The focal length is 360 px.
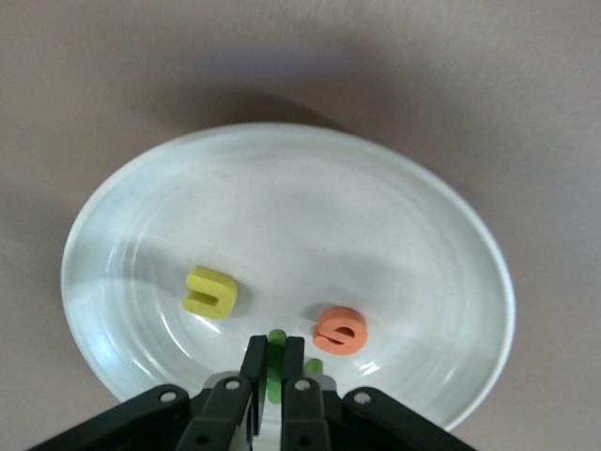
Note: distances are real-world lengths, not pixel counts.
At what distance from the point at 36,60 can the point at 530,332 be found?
0.251 m

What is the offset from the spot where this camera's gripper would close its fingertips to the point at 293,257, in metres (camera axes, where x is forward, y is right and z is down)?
(0.005, 0.006, -0.045)

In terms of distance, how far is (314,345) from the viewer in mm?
192

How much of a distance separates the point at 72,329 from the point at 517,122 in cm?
21.1

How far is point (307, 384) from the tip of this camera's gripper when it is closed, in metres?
0.049

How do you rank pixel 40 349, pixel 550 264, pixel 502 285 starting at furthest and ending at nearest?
pixel 40 349 → pixel 550 264 → pixel 502 285

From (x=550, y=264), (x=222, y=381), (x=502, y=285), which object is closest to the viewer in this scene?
(x=222, y=381)

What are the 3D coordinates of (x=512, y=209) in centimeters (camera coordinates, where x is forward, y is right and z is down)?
(15.2, 8.8, -0.8)

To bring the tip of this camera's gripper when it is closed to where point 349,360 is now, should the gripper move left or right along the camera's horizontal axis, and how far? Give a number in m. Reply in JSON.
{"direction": "right", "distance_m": 0.036}

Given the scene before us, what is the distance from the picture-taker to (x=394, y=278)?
16.9cm

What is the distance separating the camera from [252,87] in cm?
13.9

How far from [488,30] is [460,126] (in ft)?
0.108

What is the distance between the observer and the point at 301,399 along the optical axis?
0.111m

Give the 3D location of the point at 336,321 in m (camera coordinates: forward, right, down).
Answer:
(0.174, 0.016, 0.045)

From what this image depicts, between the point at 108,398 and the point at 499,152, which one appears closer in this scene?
the point at 499,152

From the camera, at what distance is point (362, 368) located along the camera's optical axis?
19.7 centimetres

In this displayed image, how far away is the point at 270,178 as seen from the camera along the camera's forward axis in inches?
5.92

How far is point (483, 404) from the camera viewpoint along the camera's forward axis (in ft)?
0.679

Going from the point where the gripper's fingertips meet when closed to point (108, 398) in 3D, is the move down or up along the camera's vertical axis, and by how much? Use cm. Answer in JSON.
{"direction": "down", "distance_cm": 5.2}

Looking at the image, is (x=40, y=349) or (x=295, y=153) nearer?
(x=295, y=153)

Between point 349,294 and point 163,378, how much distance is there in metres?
0.116

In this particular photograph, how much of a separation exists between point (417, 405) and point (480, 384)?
0.038m

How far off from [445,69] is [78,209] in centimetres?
17.0

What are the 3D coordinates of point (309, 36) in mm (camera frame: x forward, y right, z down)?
(129, 2, -68)

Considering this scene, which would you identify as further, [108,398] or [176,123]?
[108,398]

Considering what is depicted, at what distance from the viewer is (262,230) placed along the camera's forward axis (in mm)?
163

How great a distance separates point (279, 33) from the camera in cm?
13.0
